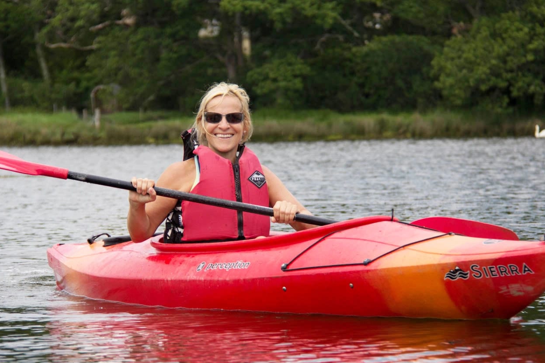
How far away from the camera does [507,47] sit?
56.7 m

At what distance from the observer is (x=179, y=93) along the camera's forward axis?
7109cm

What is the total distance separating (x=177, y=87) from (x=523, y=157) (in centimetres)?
3451

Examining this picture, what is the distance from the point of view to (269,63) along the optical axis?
2618 inches

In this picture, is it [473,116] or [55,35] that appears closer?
[473,116]

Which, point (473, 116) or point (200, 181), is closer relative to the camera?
point (200, 181)

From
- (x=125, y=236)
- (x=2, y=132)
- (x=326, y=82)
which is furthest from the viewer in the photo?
(x=326, y=82)

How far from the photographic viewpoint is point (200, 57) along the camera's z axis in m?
70.2

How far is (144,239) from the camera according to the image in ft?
36.2

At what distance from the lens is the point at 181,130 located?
54.0m

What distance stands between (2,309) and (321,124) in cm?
4514

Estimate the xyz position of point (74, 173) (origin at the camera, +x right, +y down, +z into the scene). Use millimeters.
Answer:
(-1293, -54, 11364)

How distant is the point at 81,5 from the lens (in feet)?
223

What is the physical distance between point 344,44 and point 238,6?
25.7 ft

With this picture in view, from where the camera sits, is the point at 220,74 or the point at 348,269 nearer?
the point at 348,269

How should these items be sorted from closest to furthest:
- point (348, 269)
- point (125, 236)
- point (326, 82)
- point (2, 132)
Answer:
point (348, 269) → point (125, 236) → point (2, 132) → point (326, 82)

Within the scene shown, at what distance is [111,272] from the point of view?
11.8 meters

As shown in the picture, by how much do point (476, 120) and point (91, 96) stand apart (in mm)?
20196

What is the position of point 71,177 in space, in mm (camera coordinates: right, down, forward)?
(-1302, -25, 11271)

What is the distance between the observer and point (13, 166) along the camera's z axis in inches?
473

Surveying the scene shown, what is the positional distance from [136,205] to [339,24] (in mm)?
58952

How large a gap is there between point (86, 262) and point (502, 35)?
47.0 m

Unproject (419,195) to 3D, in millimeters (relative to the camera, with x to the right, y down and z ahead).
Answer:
(2008, 185, 23764)
